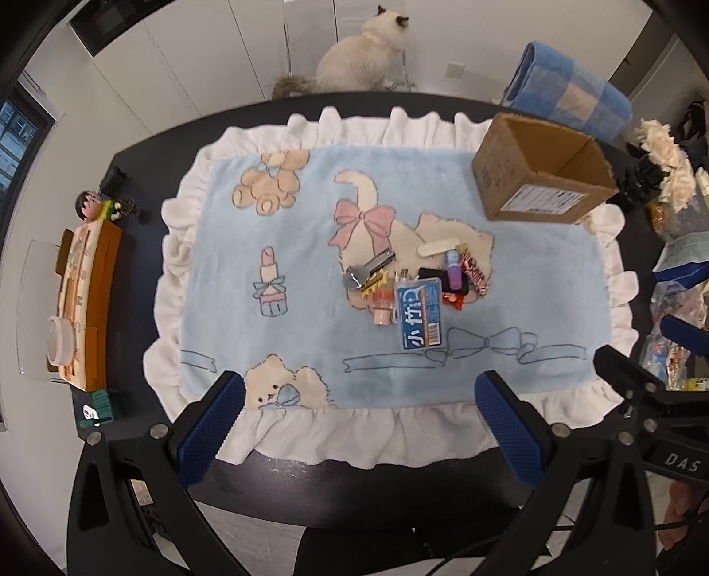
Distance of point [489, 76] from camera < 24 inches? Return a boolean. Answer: False
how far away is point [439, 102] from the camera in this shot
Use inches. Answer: Looks like 17.2 inches.
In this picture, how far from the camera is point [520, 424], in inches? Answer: The depth is 2.8 inches.
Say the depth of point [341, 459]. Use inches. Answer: Estimated at 12.2 inches.
